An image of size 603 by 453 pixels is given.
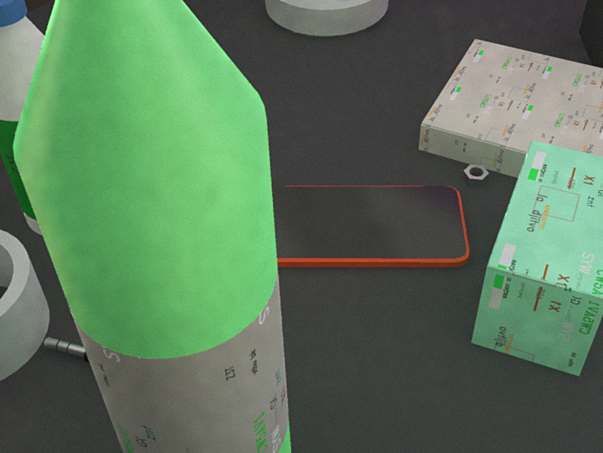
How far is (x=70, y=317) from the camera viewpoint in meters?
0.52

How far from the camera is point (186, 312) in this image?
285 mm

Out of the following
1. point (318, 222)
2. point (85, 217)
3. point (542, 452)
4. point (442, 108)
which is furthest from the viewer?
point (442, 108)

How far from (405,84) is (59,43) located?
484 millimetres

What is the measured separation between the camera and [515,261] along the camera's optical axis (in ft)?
1.45

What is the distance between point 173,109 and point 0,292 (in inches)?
13.49

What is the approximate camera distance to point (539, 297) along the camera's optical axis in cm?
44.1

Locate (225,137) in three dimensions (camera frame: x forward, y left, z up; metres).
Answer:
(0.255, 0.024, 0.029)

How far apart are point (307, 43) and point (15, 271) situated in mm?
371

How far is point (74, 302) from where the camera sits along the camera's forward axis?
297 millimetres

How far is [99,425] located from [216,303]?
209mm

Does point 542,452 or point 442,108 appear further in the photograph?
point 442,108

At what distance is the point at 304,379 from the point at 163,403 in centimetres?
16.5

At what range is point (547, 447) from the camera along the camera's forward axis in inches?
17.34

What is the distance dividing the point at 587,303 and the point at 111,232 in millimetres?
281

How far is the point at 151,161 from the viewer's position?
0.798 ft

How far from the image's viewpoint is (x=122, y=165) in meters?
0.24

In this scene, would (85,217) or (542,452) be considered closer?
(85,217)

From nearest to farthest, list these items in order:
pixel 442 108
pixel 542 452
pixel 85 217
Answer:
1. pixel 85 217
2. pixel 542 452
3. pixel 442 108

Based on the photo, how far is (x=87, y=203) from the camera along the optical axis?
0.811 feet

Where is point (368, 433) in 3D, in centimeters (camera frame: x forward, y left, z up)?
(45.0, -3.8, -11.8)

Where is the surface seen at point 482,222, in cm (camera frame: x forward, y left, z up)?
(56.6, -13.0, 0.3)
